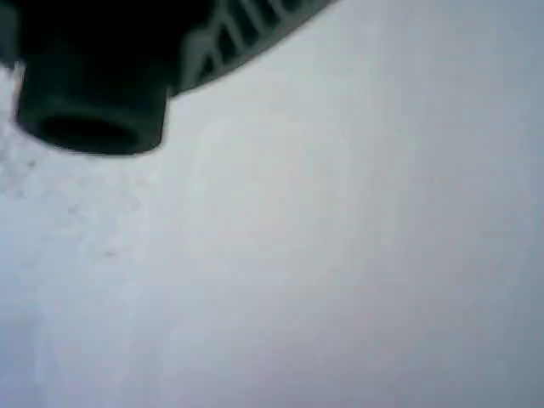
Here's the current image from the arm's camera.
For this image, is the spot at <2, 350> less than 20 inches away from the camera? Yes.
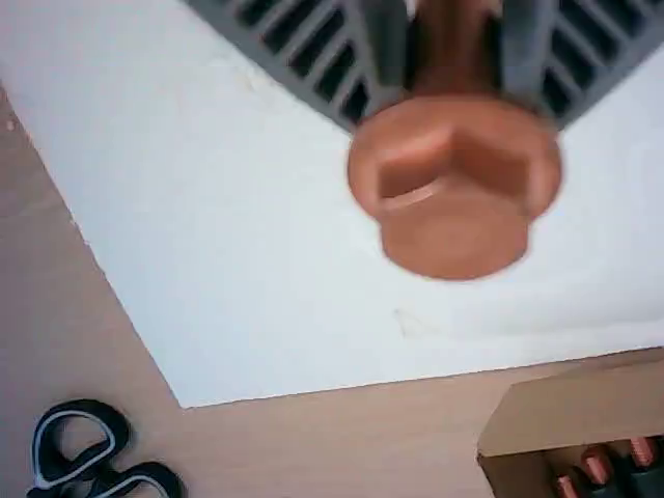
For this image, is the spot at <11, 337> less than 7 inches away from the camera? No.
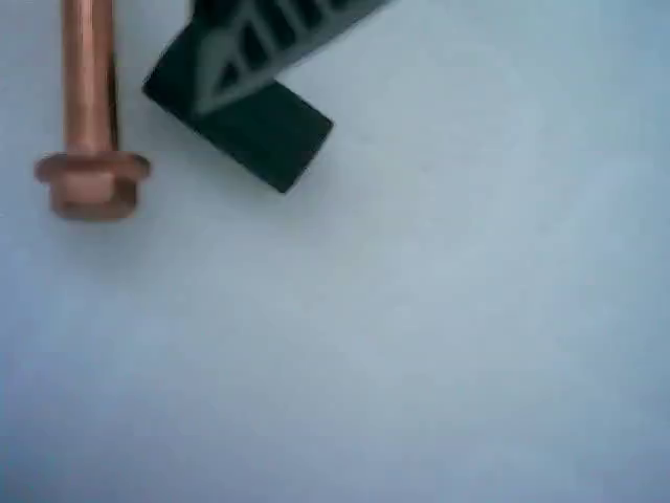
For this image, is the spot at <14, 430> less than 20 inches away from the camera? Yes.
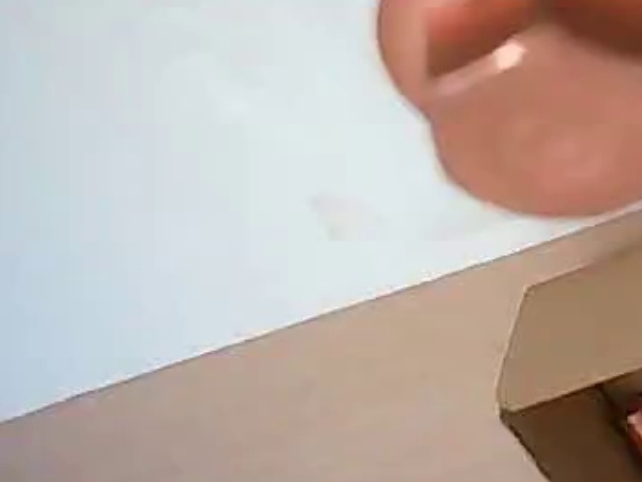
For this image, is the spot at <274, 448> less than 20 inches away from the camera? Yes.
